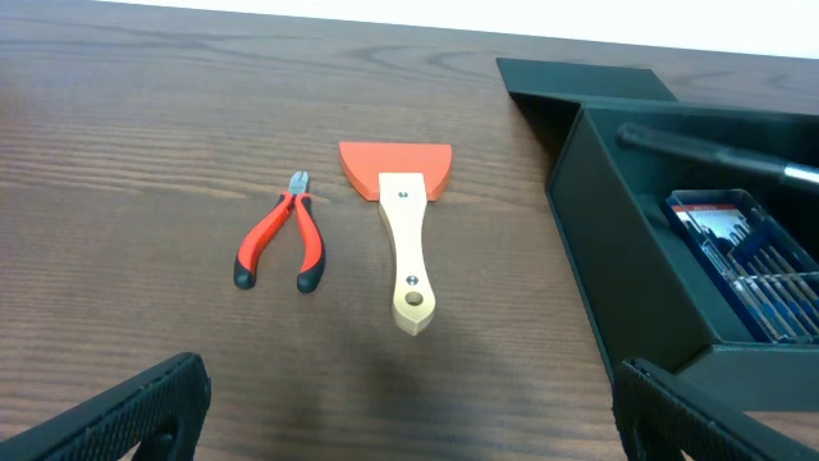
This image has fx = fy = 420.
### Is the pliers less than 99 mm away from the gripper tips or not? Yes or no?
no

